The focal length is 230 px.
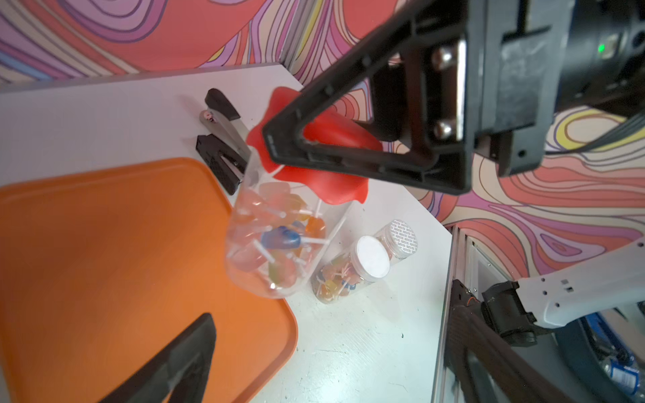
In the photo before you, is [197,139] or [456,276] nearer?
[197,139]

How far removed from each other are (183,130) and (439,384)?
59.2 centimetres

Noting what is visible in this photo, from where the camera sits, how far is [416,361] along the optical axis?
0.376m

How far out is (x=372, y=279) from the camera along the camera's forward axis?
0.912ft

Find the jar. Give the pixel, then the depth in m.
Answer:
[276,240], 0.132 m

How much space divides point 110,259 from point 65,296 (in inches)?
1.67

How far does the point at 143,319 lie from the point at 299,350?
18.4 centimetres

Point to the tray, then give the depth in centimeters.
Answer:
[104,244], 25.4 centimeters

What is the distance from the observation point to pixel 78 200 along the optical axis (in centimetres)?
26.3

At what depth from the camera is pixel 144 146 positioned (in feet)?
1.124

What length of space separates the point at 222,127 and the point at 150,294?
278 mm

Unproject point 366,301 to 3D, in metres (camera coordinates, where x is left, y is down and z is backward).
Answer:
(-0.073, 0.167, -0.389)

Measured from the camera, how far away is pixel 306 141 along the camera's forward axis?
9.8cm

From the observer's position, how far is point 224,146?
383 mm

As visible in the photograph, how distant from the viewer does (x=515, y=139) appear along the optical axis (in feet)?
0.279

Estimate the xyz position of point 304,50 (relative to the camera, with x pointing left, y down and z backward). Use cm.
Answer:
(6.1, -43.9, -71.5)

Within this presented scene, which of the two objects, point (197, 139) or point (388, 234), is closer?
point (388, 234)

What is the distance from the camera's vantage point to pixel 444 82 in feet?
0.255

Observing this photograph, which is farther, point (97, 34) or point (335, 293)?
point (97, 34)
